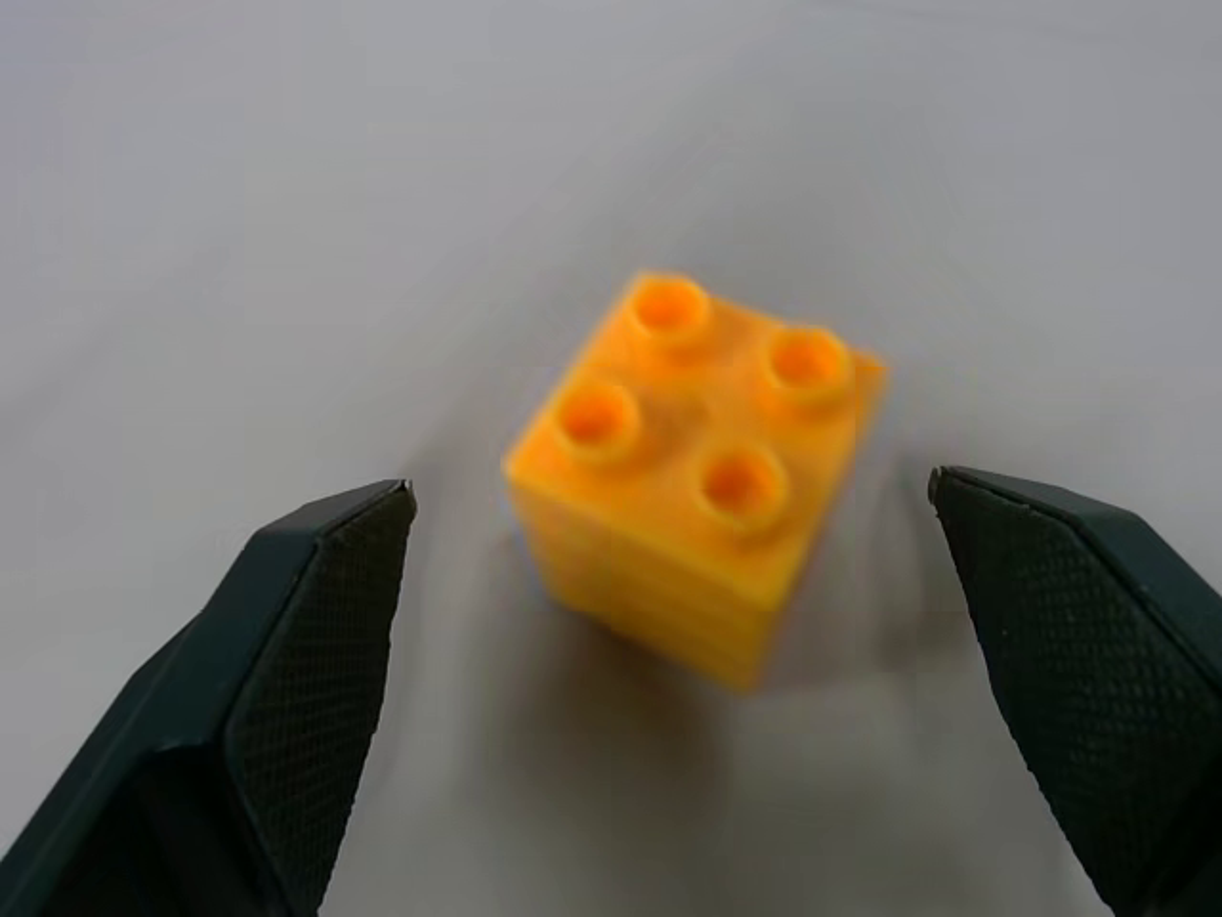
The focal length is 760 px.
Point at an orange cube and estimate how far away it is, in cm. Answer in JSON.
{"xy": [676, 476], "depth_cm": 8.4}
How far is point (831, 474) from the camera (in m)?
0.083
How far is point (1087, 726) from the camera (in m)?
0.068
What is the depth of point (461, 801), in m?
0.092
